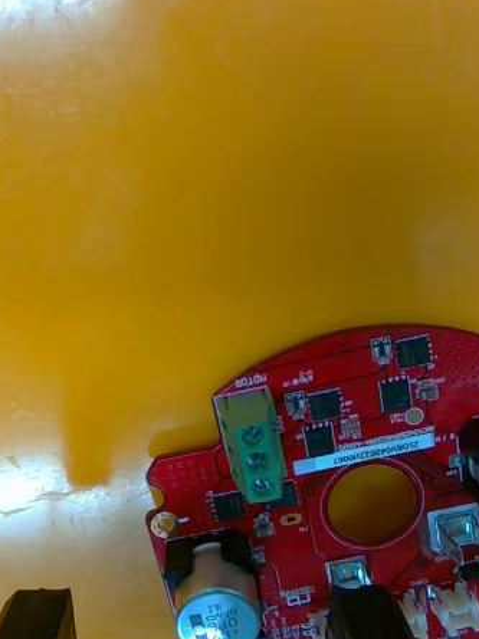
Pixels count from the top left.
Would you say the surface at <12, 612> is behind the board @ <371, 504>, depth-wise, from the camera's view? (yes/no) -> no
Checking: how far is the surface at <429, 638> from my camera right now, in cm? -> 12.8 cm
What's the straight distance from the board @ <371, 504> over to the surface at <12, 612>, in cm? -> 7.4 cm
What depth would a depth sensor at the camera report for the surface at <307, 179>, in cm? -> 9.7 cm
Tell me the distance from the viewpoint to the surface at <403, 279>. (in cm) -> 10.7 cm
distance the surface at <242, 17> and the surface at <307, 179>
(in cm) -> 2.7 cm
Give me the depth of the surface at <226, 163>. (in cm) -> 9.5 cm
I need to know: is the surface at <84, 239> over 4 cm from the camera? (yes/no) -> yes
